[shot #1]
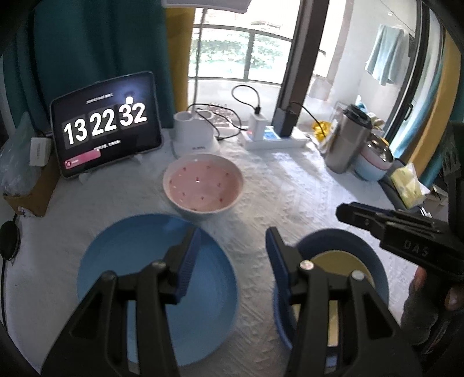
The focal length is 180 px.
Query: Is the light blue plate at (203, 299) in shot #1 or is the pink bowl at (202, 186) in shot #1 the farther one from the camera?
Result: The pink bowl.
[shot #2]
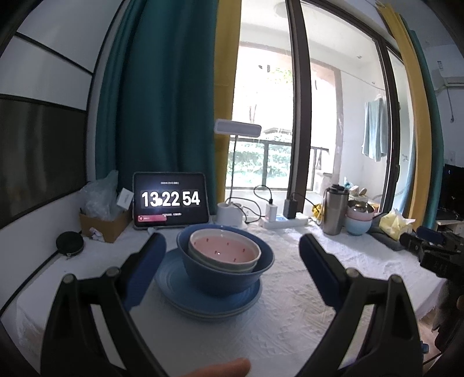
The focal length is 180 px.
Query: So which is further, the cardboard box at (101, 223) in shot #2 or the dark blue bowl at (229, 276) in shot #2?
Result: The cardboard box.
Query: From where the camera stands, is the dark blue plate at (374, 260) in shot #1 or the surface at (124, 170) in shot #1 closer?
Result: The dark blue plate at (374, 260) in shot #1.
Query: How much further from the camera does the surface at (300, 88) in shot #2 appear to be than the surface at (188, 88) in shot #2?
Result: Around 16 cm.
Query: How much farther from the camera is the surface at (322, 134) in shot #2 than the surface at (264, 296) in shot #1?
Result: 191 cm.
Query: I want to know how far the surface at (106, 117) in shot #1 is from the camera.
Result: Around 27 cm.
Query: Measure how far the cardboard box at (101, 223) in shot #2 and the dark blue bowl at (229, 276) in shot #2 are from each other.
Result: Around 36 cm.
